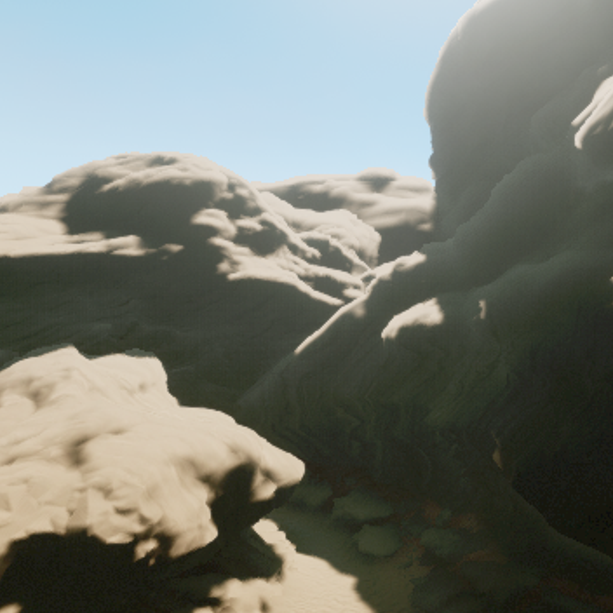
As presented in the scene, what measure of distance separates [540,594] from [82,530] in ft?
60.4

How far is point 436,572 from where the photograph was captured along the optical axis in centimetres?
2861

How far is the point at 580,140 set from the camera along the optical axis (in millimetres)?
30296

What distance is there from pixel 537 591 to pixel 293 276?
3157 centimetres

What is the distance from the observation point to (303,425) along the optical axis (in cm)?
4472

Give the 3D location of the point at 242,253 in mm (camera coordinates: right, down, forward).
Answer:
(-5136, -4887, 49181)

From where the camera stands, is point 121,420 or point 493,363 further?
point 493,363

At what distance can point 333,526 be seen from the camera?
3822 cm

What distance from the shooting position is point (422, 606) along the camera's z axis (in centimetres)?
2632

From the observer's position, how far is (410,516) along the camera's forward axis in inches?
1418

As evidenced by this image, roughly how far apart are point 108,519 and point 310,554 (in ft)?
46.4

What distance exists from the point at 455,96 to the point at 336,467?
51.4 m

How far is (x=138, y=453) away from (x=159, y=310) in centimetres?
2179

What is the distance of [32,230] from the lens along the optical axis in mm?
40734

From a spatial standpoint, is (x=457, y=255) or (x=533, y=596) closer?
(x=533, y=596)

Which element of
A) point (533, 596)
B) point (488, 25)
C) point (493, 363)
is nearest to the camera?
point (533, 596)

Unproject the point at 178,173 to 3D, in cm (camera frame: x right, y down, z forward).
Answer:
(-1055, -1158, 4818)

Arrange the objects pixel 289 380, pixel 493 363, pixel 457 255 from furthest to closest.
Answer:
pixel 289 380
pixel 457 255
pixel 493 363

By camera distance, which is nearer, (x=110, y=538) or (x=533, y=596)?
(x=110, y=538)

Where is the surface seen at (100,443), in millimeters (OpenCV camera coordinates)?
(-8232, 5318, 26065)

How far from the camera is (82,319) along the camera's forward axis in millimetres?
46370

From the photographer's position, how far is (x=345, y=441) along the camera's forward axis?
43249 millimetres

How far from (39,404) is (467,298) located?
24729 mm
